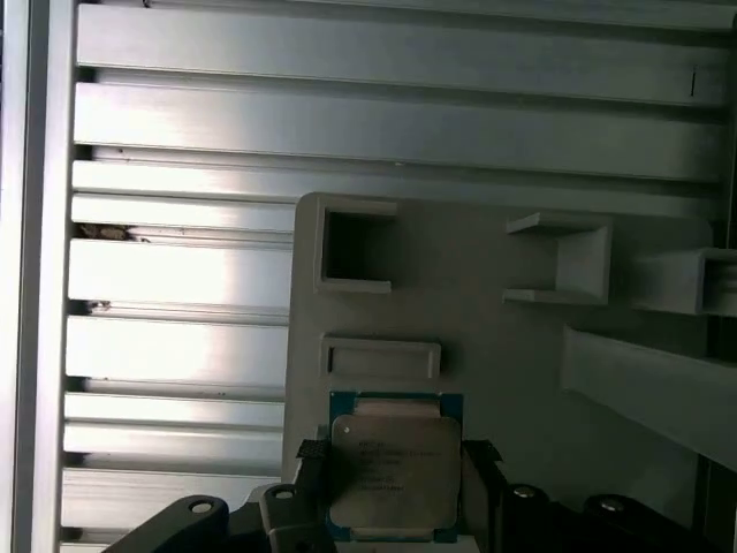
In this image, the depth of the cpu located at (396,466) is roughly 0.145 m.
In the depth comparison of point (715,372) and point (569,396), the closer one is point (715,372).
The cpu located at (396,466) and the grey fixture plate located at (461,311) sit about 0.102 m from each other.
The grey fixture plate located at (461,311) has a depth from the camera of 0.230 m.
For point (715,379) versus point (413,126), closer to the camera is point (715,379).
The image puts point (720,194) at a depth of 0.237 m.
